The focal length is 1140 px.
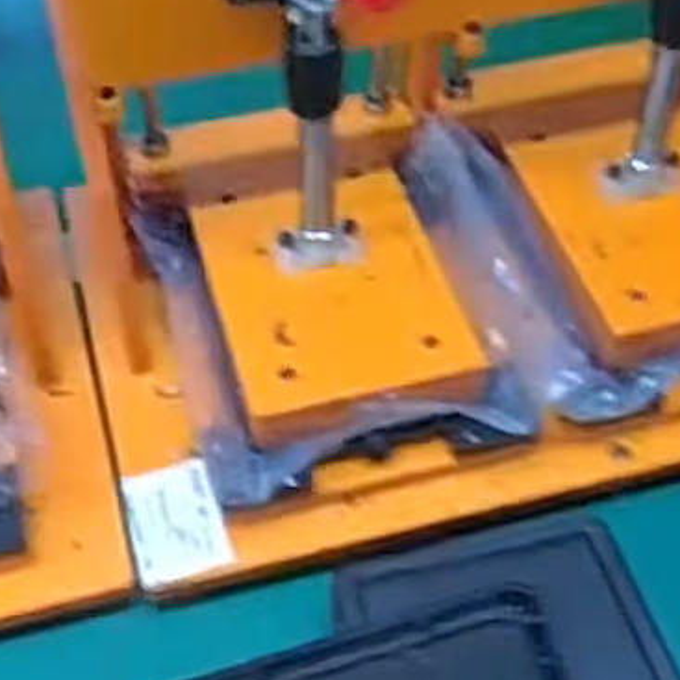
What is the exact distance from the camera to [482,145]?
1.896 ft

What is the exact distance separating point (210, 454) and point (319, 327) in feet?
0.240

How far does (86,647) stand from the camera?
46.0 centimetres

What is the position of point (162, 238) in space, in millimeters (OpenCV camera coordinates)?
(-89, -50, 572)

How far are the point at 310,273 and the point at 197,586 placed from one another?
148 mm

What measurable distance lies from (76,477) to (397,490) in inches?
5.54

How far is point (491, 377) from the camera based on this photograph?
493 mm

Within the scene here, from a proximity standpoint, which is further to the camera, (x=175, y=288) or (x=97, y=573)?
(x=175, y=288)

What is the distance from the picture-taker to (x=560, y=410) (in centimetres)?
50.9

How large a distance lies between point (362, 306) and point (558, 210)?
110 millimetres

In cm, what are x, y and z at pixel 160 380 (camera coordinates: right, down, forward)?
(-8.5, 2.0, 53.7)

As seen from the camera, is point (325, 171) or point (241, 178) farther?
point (241, 178)

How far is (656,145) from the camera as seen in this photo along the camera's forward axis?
0.533 metres

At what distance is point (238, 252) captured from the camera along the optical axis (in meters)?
0.527

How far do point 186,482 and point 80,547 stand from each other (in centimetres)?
5.4

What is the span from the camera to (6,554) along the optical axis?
0.463 metres

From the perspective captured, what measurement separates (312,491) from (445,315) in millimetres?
97

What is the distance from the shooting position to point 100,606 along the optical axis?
46.4 cm

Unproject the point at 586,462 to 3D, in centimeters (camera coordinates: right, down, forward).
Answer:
(11.0, 5.5, 50.9)

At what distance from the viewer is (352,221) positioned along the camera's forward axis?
1.725 ft
